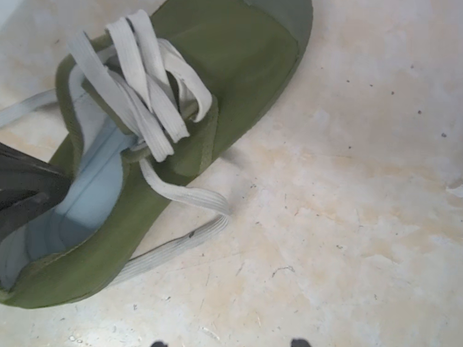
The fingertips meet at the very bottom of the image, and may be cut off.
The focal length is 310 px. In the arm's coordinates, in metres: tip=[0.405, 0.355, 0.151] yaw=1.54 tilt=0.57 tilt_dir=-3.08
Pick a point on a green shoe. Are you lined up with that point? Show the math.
Green shoe: pixel (197, 71)
Spot straight below the gripper: (244, 259)
Error right in the picture ≈ -0.025 m
Error up in the picture ≈ 0.107 m
Picture right, in the arm's axes = (cos(yaw), sin(yaw)) = (cos(1.54), sin(1.54)) = (0.031, 1.000)
Picture up, in the arm's axes = (-sin(yaw), cos(yaw)) = (-1.000, 0.031)
Move = error right * picture right + error up * picture up = -0.025 * (0.031, 1.000) + 0.107 * (-1.000, 0.031) = (-0.108, -0.022) m
Goal = tip + move = (0.405, 0.355) + (-0.108, -0.022) = (0.297, 0.333) m
Distance to move = sqrt((-0.108)^2 + (-0.022)^2) = 0.110 m
Lined up (within 0.02 m)? 0.110 >= 0.02, so no
